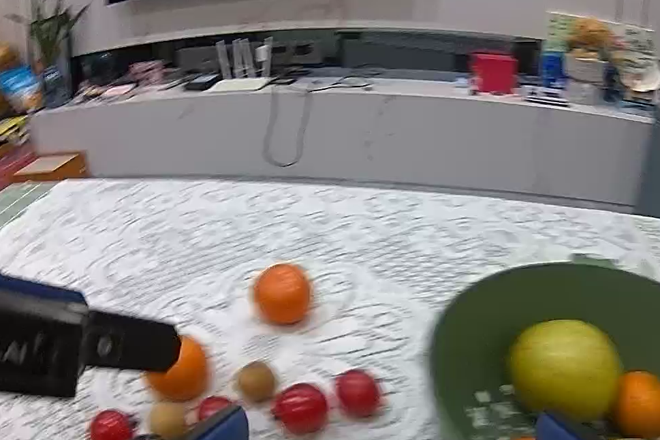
- Tell me whether the yellow fruit at (562, 364) is left or right of the orange at (282, 287) in the image. Format: JSON
- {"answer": "right"}
- Within the camera frame, is the yellow fruit at (562, 364) situated up or down from the orange at (282, 287)? Format: JSON
- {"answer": "down"}
- Would the robot find the orange at (282, 287) too wide for its fingers, which open to 7 centimeters? Format: JSON
- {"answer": false}
